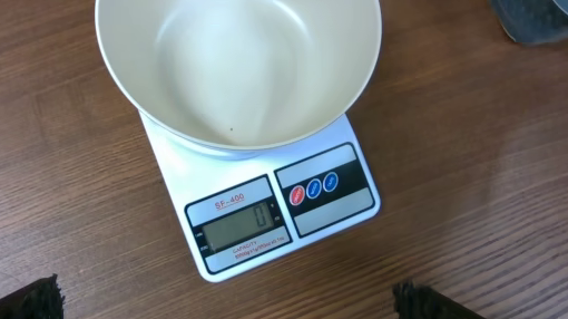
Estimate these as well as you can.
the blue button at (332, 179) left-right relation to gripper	Right.
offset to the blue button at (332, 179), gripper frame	Right 74 mm, down 56 mm, forward 180 mm.
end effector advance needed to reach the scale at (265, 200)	166 mm.
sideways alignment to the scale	Right 21 mm.
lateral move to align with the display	Right 8 mm.
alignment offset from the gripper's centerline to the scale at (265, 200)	Right 21 mm, down 67 mm.
